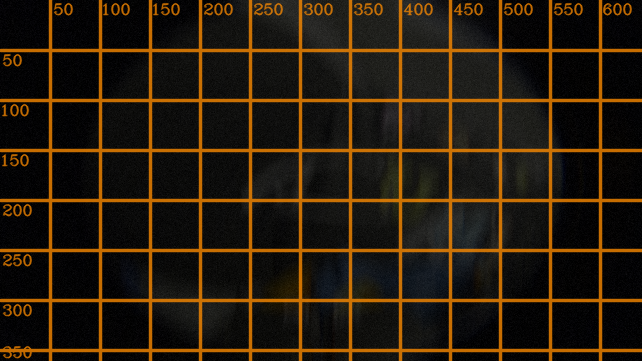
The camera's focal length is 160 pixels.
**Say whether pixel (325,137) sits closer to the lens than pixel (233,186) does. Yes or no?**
no

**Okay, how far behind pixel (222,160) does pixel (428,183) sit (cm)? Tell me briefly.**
About 9.5 centimetres further away.

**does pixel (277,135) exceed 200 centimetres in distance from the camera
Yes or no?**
no

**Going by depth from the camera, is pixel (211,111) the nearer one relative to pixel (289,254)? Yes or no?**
yes

